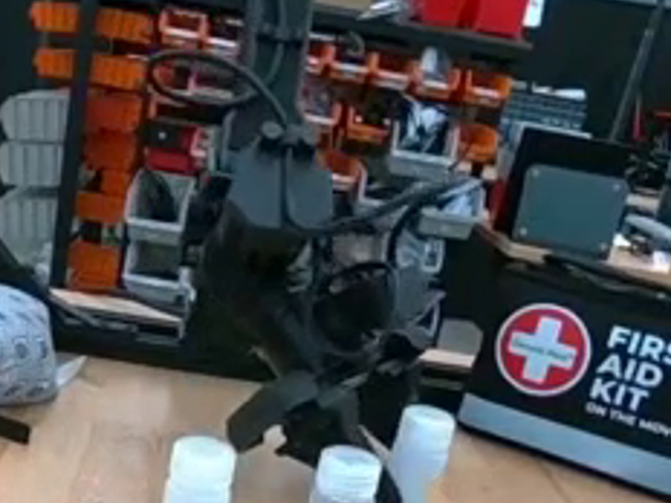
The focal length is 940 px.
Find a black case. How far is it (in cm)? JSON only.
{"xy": [614, 394], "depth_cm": 65.3}
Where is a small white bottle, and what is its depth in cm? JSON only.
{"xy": [429, 429], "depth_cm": 58.9}
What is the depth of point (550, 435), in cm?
67.8
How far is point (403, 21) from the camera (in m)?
2.111
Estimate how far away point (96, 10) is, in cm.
252.4
